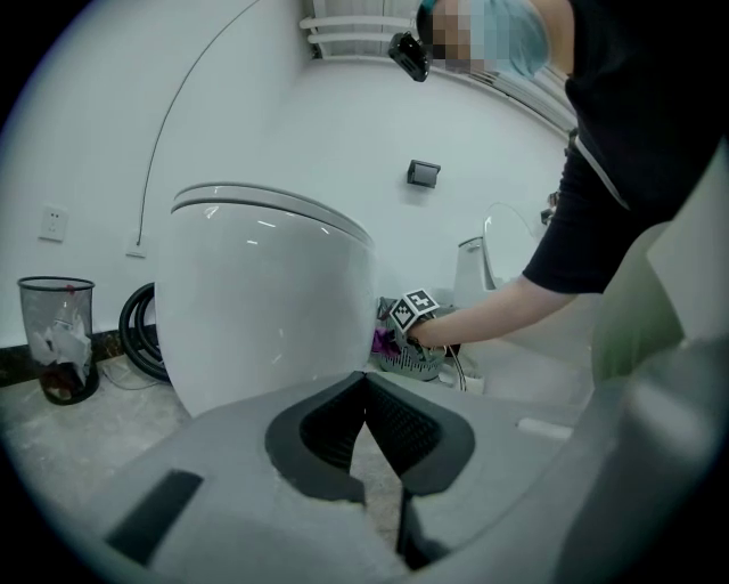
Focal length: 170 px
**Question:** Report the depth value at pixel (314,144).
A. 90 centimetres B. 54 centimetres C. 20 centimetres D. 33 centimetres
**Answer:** A

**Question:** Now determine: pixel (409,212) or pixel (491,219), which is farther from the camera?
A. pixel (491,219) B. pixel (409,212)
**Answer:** B

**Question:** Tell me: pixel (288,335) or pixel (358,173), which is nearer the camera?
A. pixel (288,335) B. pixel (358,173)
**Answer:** A

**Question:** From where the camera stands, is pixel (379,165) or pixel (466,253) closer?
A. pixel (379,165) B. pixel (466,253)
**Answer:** B

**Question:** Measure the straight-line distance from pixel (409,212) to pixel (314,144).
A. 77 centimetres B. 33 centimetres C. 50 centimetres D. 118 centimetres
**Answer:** A

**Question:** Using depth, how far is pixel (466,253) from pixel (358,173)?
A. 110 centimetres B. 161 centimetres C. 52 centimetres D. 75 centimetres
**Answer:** D

